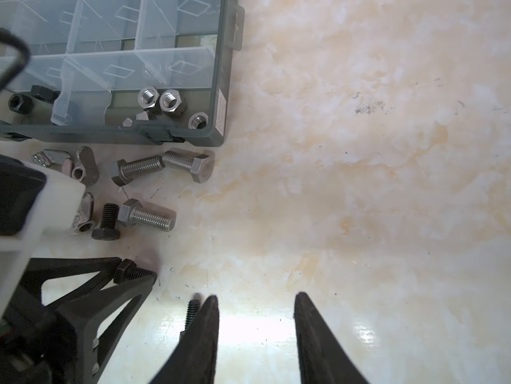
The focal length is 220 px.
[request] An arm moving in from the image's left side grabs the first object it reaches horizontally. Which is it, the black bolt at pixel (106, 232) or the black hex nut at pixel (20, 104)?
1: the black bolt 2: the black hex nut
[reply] 2
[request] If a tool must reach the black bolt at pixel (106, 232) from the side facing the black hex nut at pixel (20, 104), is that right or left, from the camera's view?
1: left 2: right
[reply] 1
